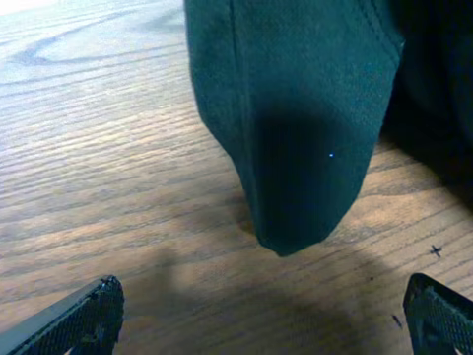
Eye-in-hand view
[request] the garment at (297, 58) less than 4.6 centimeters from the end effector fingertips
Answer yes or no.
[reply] No
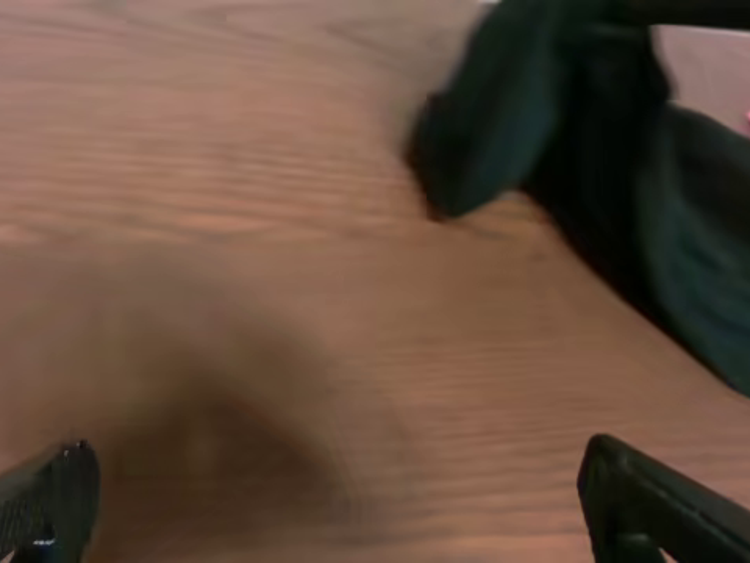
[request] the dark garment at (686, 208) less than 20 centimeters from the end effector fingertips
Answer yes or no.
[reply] No
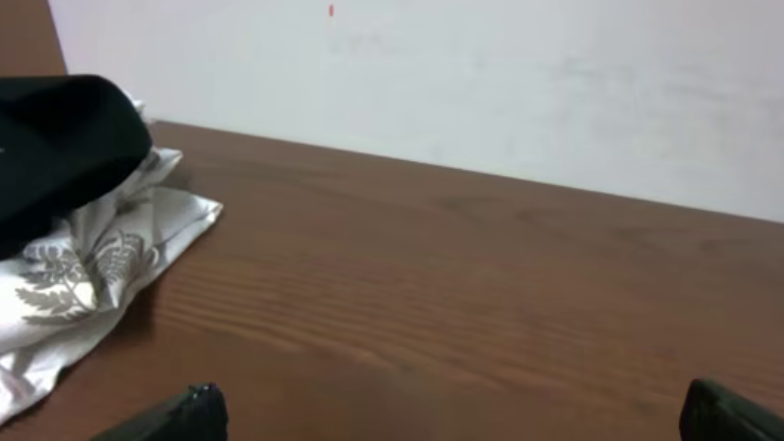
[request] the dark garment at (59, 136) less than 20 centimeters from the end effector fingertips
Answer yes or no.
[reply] No
